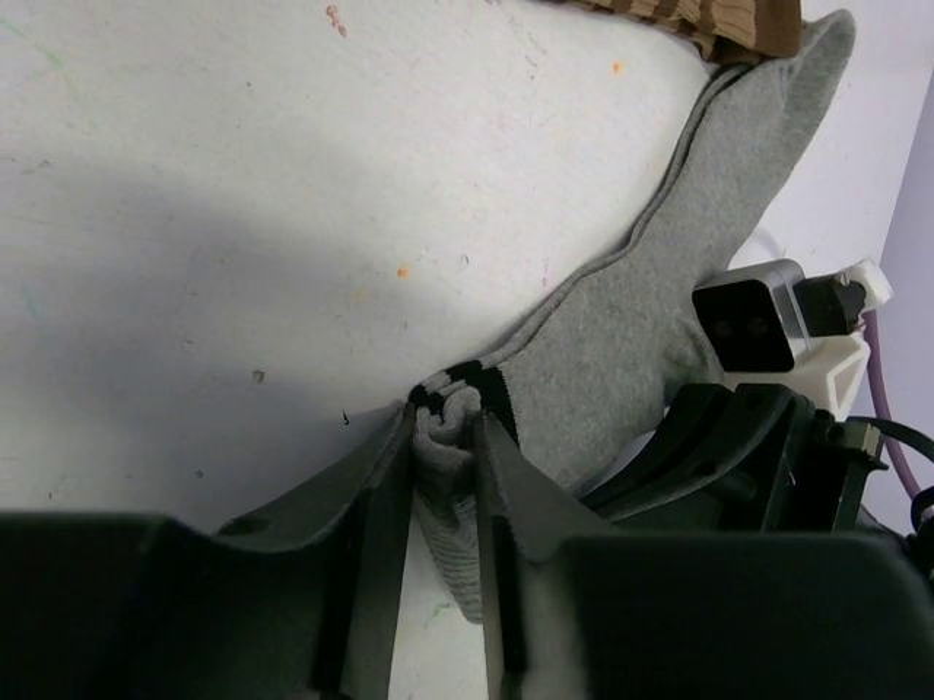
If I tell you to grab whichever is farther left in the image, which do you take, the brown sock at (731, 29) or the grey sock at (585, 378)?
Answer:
The grey sock
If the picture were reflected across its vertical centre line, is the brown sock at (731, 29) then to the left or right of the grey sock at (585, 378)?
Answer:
Left
